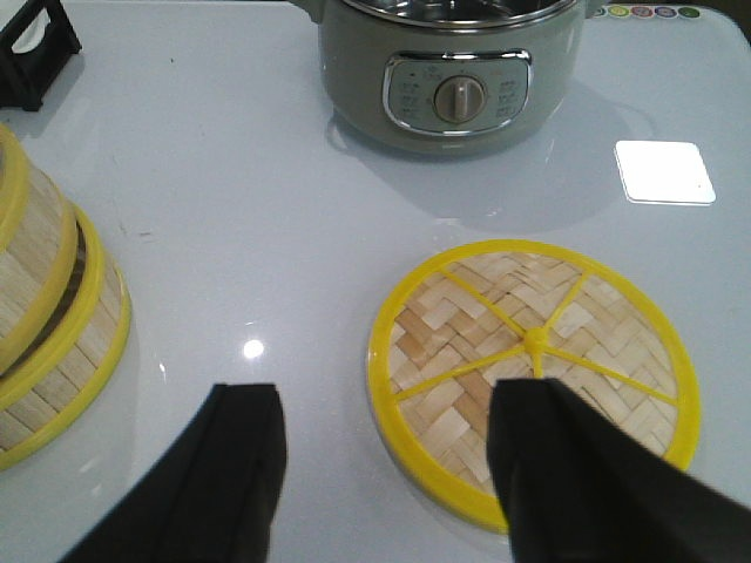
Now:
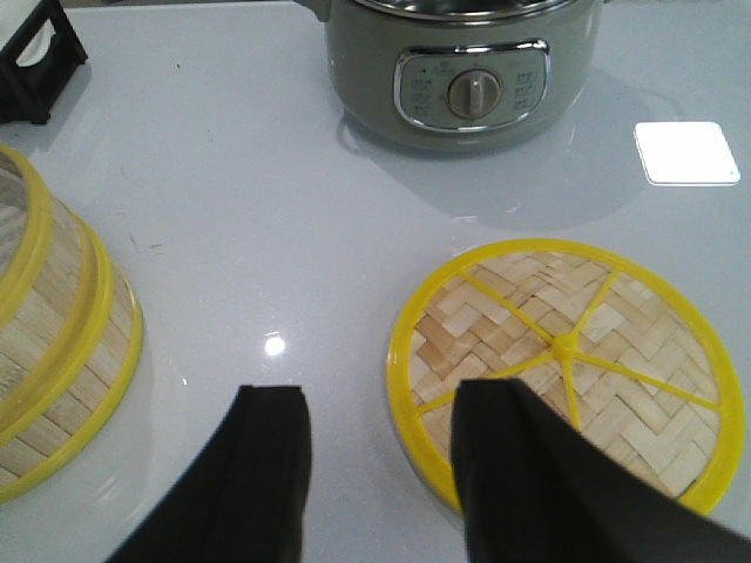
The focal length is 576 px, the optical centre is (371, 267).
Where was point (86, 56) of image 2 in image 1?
[80, 47]
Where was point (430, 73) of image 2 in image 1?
[418, 77]
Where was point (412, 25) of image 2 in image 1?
[402, 30]
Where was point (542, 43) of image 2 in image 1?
[525, 54]
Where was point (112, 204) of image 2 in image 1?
[102, 192]
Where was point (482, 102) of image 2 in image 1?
[467, 108]
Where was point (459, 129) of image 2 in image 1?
[444, 133]
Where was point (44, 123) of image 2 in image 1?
[35, 110]
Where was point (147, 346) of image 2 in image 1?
[134, 330]
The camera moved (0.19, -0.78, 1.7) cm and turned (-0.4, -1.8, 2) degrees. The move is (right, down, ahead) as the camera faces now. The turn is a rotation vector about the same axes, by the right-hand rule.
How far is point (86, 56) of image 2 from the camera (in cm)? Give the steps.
Same point in image 1: (80, 47)
Lens distortion: small
With the camera's turn undone = (80, 47) rotated by (0.4, 1.8, -2) degrees = (94, 56)
Parallax in x = 94 − 86 = 8 px, too small to triangulate
Estimated depth ≈ 66.4 cm
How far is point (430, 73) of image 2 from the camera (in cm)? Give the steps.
Same point in image 1: (418, 77)
Lens distortion: small
With the camera's turn undone = (418, 77) rotated by (0.4, 1.8, -2) degrees = (430, 70)
Parallax in y = 70 − 73 = -3 px, too small to triangulate
Estimated depth ≈ 44.3 cm
